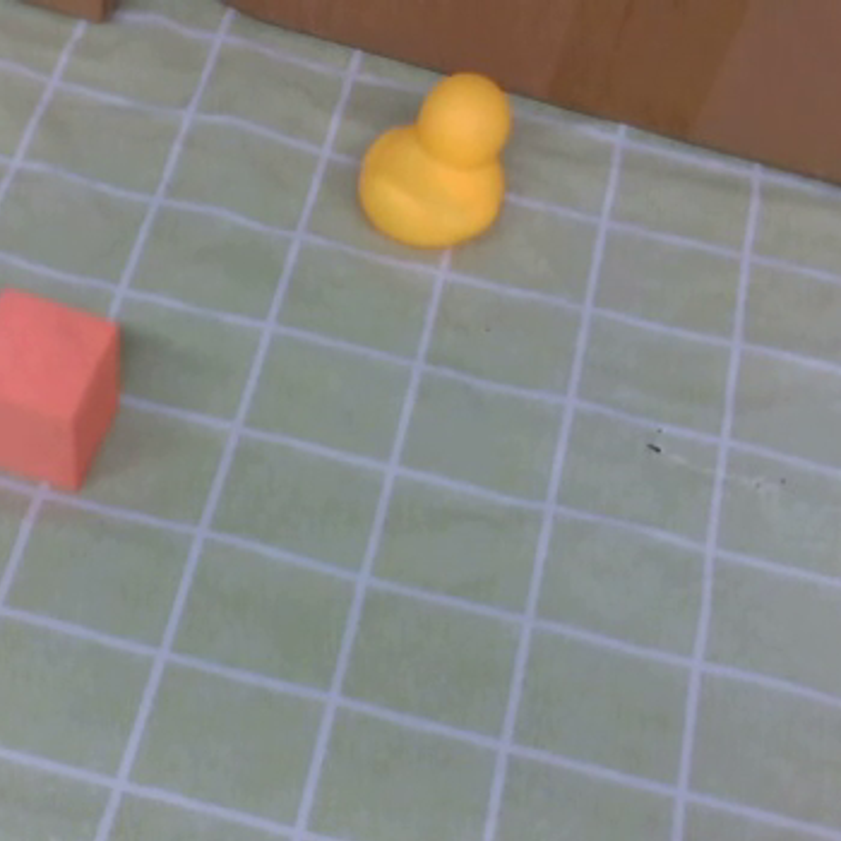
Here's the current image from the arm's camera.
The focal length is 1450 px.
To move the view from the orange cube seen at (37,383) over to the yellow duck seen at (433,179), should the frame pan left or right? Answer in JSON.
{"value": "right"}
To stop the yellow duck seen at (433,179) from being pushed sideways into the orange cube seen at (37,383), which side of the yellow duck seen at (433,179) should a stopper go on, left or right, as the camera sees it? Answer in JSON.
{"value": "left"}
